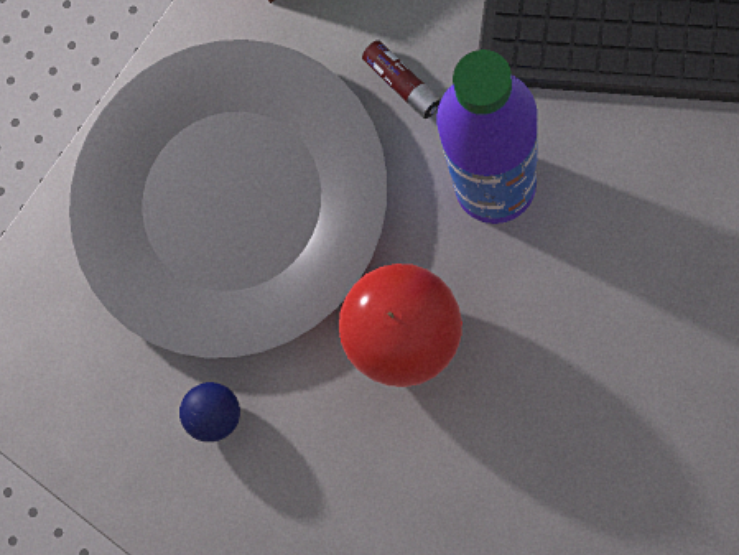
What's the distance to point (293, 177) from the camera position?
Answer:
The depth is 684 mm.
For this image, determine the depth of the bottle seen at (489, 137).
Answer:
513 mm, roughly.
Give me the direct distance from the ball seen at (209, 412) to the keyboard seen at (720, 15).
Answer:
438 mm or so.
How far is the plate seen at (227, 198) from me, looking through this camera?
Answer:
About 690 mm.
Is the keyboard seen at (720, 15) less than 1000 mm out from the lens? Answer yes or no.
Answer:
Yes.
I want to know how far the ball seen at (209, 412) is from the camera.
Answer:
Estimated at 623 mm.
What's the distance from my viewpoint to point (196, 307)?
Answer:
672 mm from the camera.
